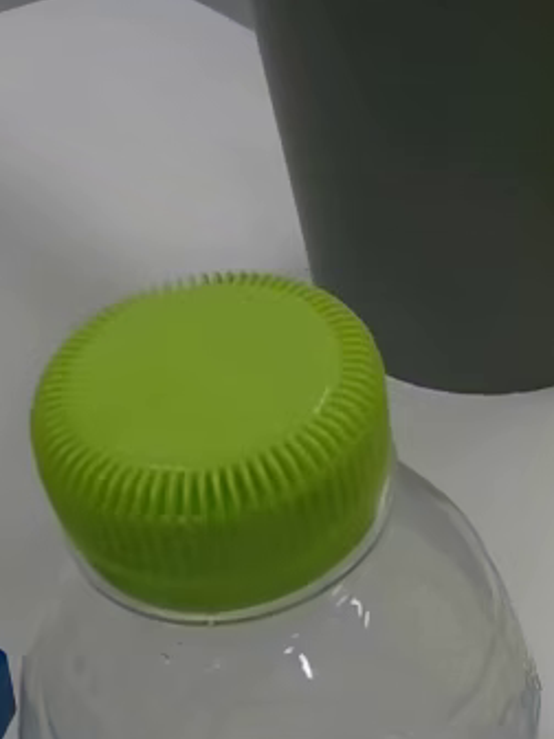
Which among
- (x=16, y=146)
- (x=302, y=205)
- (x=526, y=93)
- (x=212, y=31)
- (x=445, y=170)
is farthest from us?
(x=212, y=31)

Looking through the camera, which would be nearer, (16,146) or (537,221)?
(537,221)

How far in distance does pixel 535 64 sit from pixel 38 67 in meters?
0.52

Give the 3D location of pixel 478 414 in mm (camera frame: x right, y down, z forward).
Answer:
(82, 18, 349)

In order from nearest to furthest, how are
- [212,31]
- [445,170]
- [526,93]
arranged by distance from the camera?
[526,93] → [445,170] → [212,31]

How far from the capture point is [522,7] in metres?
0.24

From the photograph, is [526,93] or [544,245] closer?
[526,93]

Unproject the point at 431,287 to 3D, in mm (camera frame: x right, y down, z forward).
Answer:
(58, -31, 323)

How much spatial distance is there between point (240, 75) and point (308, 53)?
0.36 m

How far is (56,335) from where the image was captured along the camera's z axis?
0.42m

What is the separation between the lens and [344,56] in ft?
0.90

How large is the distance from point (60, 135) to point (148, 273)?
0.19 meters

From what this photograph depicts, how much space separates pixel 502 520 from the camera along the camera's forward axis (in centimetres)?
30.7

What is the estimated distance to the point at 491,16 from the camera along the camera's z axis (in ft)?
0.80

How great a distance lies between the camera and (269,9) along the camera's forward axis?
291 millimetres

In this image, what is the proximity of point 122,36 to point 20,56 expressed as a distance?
0.08 m

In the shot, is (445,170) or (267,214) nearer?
(445,170)

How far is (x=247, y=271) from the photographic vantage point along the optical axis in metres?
0.45

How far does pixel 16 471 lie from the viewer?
0.36 meters

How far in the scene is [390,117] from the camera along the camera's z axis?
0.28 m

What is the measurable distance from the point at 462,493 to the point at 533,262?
0.09 meters

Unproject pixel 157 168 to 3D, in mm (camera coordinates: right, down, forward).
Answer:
(-72, -122, 538)

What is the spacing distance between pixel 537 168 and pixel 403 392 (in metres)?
0.12
